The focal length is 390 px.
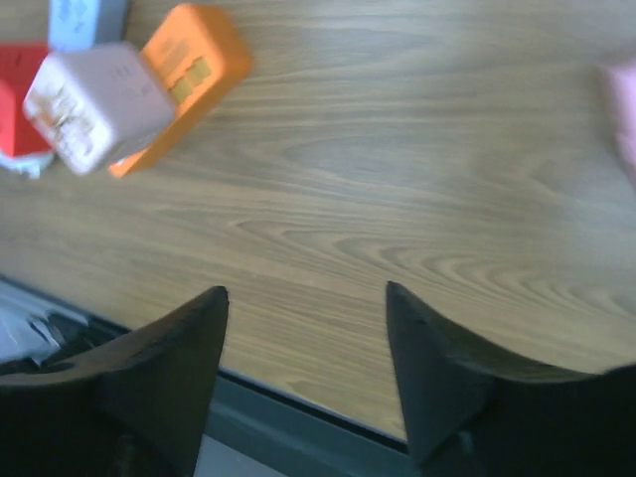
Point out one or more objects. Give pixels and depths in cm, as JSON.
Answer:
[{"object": "deer drawing", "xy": [94, 99], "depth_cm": 22.2}]

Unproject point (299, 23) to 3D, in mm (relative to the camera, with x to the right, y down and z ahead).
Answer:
(-12, -129, 231)

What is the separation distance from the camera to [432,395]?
0.289 ft

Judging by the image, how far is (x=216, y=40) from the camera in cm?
23.7

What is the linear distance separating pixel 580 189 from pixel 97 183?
1.362ft

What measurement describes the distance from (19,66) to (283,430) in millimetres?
406

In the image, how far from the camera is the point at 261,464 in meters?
0.489

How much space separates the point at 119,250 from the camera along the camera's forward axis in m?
0.436

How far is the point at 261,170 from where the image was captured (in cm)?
29.3

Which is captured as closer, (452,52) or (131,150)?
(452,52)

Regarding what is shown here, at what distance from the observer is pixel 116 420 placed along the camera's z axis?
0.224 feet

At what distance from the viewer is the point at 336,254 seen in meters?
0.294

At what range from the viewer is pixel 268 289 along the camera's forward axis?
13.68 inches

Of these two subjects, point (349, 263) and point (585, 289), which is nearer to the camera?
point (585, 289)

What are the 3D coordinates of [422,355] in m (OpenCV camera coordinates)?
(0.025, 0.028, 0.096)

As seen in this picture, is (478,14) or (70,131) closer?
(478,14)

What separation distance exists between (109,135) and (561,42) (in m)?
0.239

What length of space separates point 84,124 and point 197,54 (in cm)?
7.8
